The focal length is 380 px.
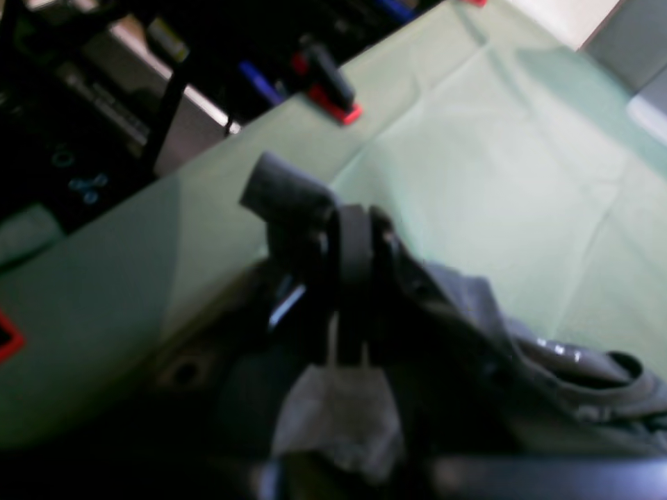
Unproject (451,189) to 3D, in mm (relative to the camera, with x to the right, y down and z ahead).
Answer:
(120, -62, 382)

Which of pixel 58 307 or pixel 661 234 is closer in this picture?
pixel 58 307

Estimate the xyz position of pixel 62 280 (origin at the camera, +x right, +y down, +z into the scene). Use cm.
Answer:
(-18.7, 2.1, 26.3)

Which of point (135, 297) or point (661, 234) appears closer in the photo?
point (135, 297)

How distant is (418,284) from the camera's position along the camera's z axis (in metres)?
0.085

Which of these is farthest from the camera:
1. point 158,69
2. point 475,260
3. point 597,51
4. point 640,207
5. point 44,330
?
point 158,69

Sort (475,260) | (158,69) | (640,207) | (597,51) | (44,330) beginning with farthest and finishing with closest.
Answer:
(158,69) → (597,51) → (640,207) → (475,260) → (44,330)

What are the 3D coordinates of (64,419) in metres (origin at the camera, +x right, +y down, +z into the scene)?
(-0.160, 0.101, 0.225)

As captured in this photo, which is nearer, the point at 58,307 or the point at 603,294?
the point at 58,307

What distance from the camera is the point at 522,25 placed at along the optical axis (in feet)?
1.837

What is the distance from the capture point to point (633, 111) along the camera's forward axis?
52.2 cm

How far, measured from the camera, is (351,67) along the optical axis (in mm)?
431

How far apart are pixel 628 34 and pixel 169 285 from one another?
0.659m

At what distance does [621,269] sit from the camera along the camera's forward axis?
37.8cm

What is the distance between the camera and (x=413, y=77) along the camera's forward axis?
0.446 m

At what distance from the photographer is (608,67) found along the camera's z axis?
54.3 cm

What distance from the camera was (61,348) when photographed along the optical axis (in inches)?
9.58

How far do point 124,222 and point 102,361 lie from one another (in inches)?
4.12

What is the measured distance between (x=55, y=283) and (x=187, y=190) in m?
0.115

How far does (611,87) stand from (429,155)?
0.364 meters

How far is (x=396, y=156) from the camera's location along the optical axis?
1.264 feet

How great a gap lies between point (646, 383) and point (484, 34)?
468mm

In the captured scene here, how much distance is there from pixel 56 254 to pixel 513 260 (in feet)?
1.239
